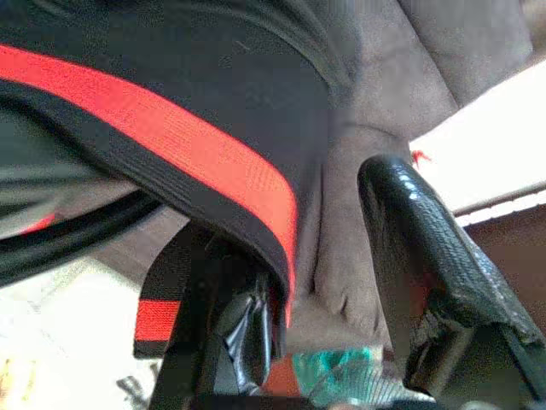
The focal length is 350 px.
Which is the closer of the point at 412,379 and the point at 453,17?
the point at 412,379

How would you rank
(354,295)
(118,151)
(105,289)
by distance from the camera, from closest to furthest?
(118,151) < (354,295) < (105,289)

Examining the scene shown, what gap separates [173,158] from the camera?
0.065 m

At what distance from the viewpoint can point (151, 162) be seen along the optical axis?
0.210 feet

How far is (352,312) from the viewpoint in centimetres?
60.6

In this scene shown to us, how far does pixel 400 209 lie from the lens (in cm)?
7.1

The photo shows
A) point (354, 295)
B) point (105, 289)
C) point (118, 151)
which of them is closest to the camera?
point (118, 151)

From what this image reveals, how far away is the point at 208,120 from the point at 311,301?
0.610 metres

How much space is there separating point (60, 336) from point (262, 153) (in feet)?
2.473

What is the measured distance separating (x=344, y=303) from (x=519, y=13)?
2.676ft

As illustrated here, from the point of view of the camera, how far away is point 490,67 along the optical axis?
0.864 m

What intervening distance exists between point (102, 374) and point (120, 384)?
0.149 ft

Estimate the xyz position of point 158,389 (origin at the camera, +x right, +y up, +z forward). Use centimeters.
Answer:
(-2.1, -3.5, 6.4)

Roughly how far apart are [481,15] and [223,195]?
98.0 centimetres

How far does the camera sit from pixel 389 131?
0.917m

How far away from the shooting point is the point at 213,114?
0.076 metres

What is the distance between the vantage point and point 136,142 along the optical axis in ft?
0.212

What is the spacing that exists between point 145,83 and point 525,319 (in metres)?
0.086

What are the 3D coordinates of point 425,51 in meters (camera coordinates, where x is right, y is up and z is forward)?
(0.369, 0.361, 0.836)

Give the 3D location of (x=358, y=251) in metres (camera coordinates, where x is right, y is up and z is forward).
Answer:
(0.158, -0.095, 0.639)

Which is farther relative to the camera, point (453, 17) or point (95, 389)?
point (453, 17)

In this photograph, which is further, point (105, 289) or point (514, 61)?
point (514, 61)

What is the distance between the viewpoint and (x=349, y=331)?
2.165 ft
